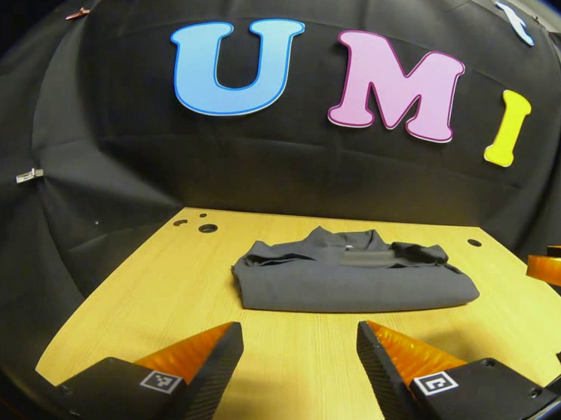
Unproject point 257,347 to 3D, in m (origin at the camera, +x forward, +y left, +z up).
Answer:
(0.309, 0.039, -0.234)

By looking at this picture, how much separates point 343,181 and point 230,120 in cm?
35.9

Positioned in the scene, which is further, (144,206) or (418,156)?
(144,206)

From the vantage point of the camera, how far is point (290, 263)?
46.2cm

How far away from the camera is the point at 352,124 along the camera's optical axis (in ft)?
1.792

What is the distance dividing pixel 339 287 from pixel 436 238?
44.7cm

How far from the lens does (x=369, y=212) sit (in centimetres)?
70.9

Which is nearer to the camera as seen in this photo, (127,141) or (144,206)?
(127,141)

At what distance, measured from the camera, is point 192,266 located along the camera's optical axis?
1.643 ft

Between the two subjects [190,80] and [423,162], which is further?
[423,162]

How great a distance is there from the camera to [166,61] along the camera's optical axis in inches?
18.08

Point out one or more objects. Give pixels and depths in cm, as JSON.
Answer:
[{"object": "shirt", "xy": [351, 284], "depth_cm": 41.7}, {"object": "wooden table", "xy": [302, 394], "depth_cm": 22.8}]

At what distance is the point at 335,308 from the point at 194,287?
27.2 cm

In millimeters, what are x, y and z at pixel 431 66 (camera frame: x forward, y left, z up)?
(421, -372, 427)

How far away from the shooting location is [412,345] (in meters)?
0.102

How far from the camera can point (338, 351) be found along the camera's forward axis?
0.300m

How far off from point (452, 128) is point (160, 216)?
3.117 ft

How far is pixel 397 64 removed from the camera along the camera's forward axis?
17.18 inches
